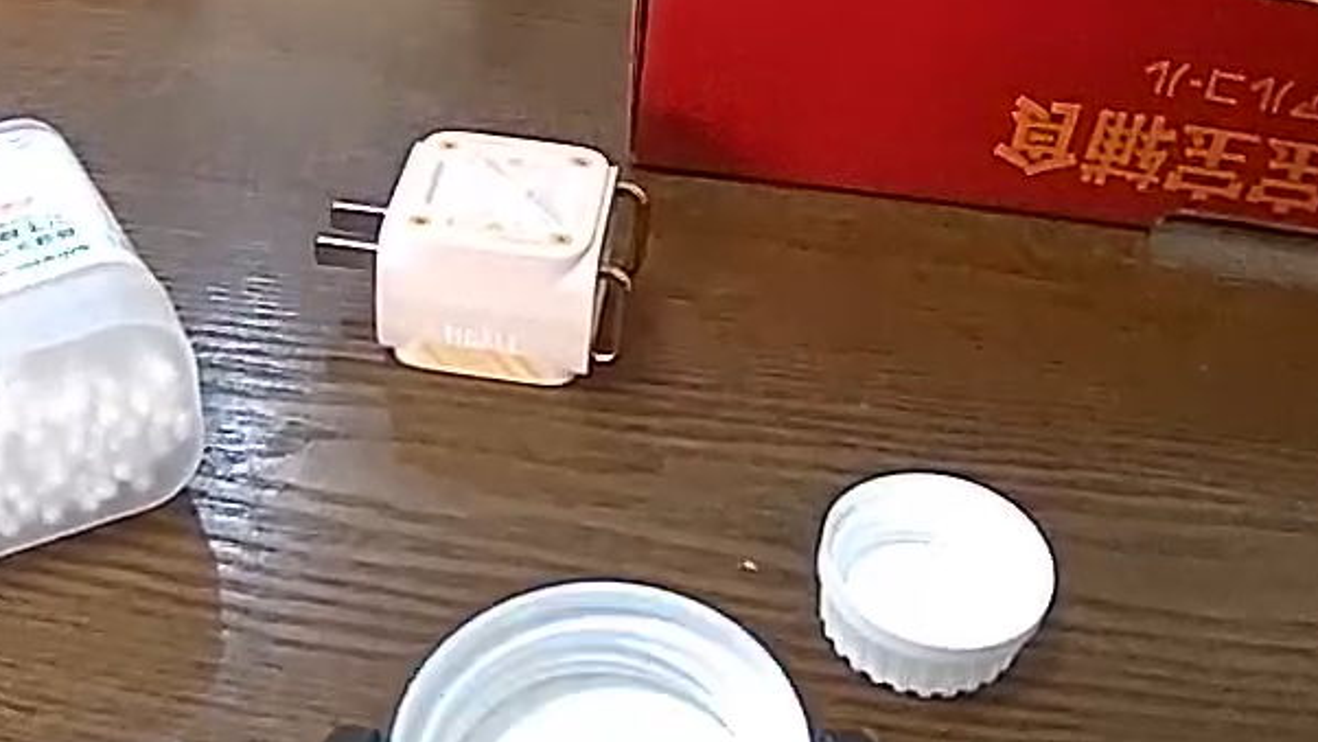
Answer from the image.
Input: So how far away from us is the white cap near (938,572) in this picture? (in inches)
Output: About 10.9 inches
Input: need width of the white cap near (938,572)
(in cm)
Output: About 4.1 centimetres
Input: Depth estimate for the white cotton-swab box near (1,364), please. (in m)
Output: About 0.263 metres
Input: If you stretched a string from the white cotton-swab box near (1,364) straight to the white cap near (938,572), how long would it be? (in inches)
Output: About 6.4 inches
